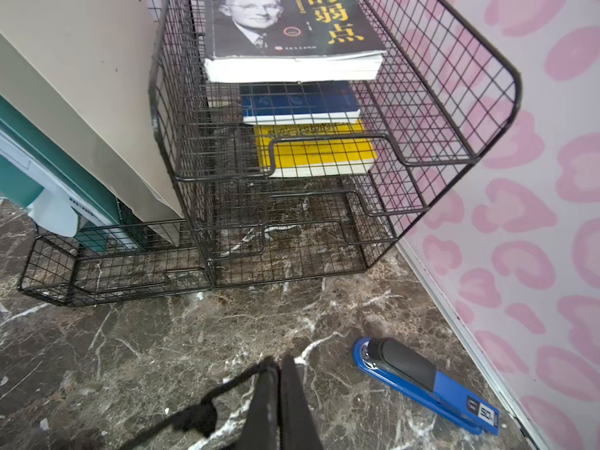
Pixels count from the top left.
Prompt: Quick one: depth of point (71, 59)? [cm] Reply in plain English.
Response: The depth is 14.6 cm.

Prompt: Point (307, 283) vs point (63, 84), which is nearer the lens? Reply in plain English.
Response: Point (63, 84) is closer to the camera.

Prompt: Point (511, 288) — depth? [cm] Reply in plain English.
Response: Depth: 34.6 cm.

